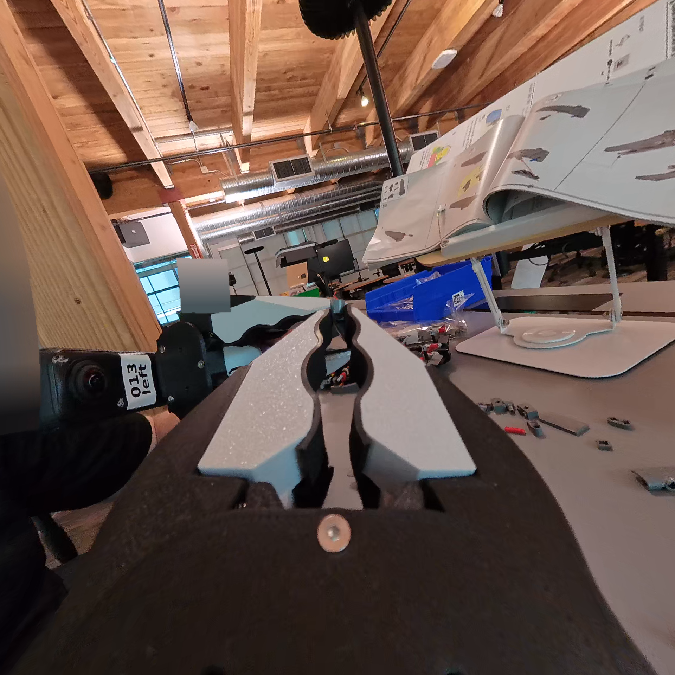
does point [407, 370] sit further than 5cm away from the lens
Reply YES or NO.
YES.

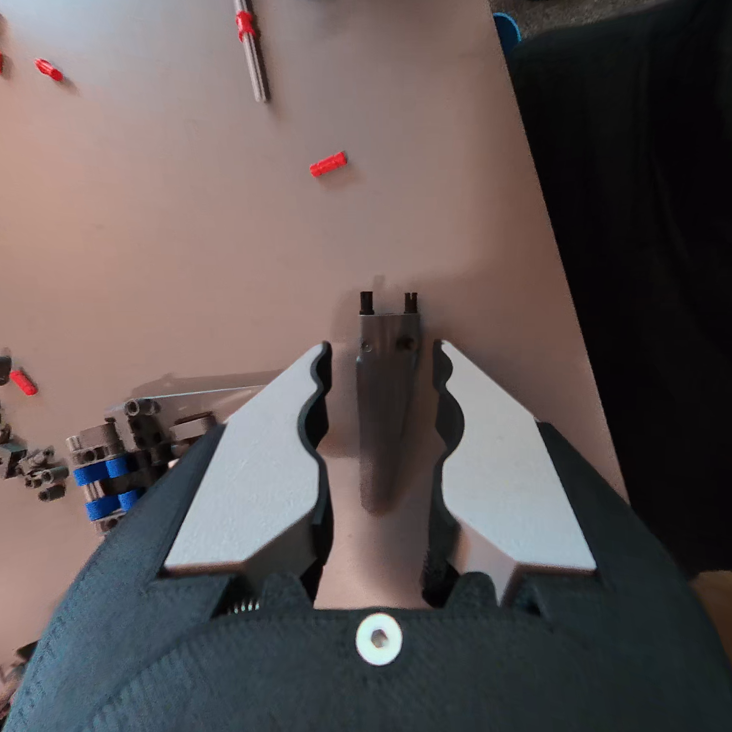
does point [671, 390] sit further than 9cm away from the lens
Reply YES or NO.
YES.

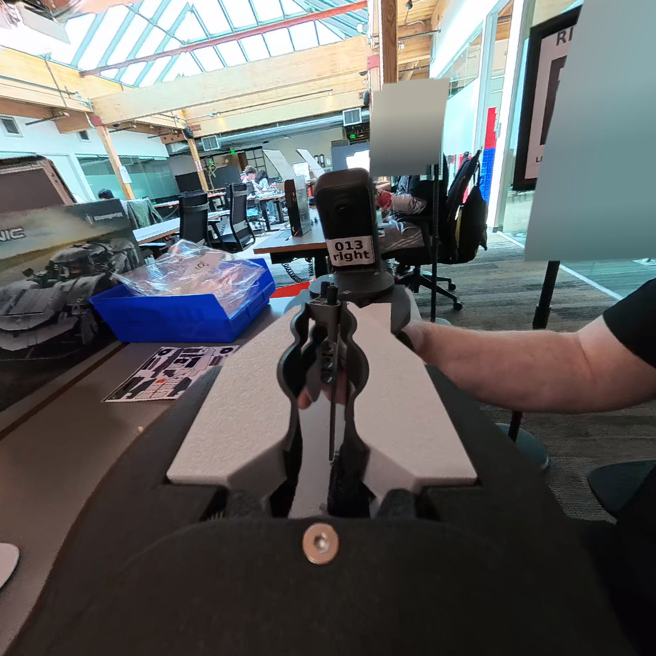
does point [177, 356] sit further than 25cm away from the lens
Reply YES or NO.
YES.

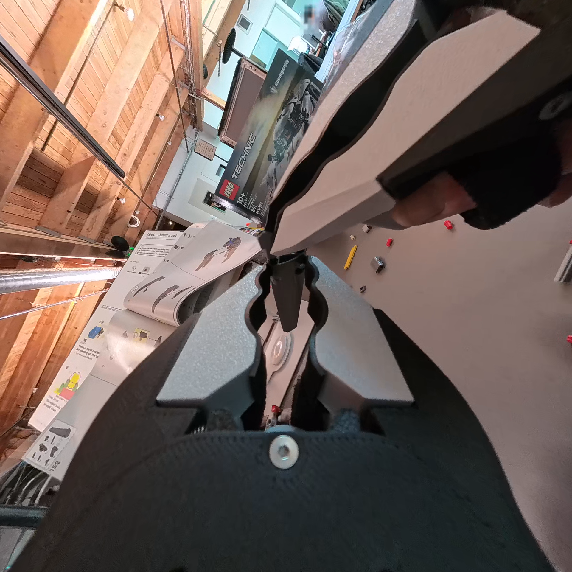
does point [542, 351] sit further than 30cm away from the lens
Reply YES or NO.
NO.

